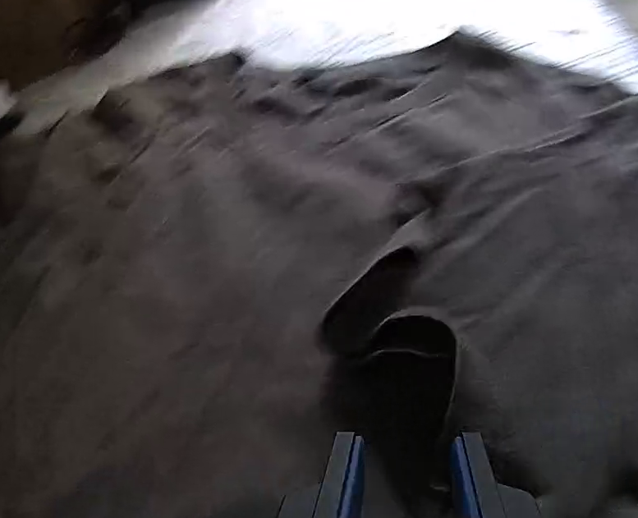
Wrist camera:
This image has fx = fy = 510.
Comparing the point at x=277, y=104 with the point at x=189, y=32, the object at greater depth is the point at x=189, y=32.
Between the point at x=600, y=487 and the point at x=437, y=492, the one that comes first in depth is the point at x=600, y=487.
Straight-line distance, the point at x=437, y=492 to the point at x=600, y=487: 48 mm.
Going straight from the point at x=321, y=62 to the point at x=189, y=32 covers 211 mm.
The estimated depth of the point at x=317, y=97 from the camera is 305 mm.
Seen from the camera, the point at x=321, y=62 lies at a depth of 347 mm.
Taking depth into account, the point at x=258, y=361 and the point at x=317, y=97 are 182 mm apart.
